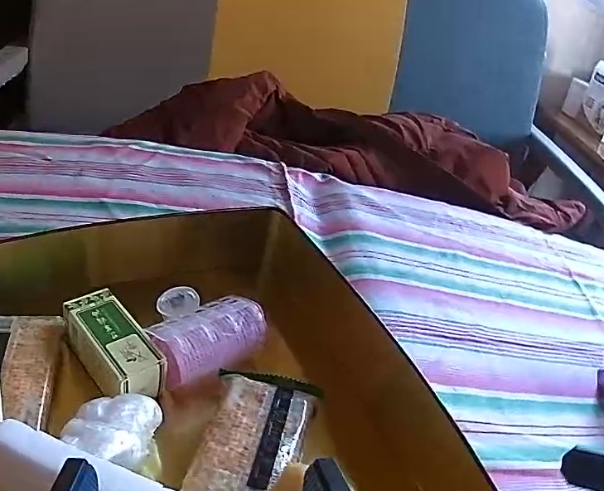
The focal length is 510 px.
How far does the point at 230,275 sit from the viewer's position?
376 mm

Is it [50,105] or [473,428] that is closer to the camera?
[473,428]

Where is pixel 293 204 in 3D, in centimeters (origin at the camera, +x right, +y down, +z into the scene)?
(-0.7, -3.9, 48.4)

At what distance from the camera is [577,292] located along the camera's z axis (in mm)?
529

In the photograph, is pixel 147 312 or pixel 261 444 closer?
pixel 261 444

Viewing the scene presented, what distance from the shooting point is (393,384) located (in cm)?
27.9

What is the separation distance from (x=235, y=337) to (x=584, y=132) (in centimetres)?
137.8

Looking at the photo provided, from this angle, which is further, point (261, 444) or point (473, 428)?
point (473, 428)

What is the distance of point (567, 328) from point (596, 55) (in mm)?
1341

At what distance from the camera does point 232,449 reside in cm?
22.9

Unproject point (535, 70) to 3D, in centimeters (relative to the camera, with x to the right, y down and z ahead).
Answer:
(56.9, -43.1, 108.5)

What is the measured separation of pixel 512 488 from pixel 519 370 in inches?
4.78

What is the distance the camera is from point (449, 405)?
1.063 ft

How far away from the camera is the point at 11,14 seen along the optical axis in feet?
2.98

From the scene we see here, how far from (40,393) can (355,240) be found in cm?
30.7

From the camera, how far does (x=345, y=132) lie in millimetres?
689

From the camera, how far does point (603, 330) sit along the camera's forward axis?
48.3 cm
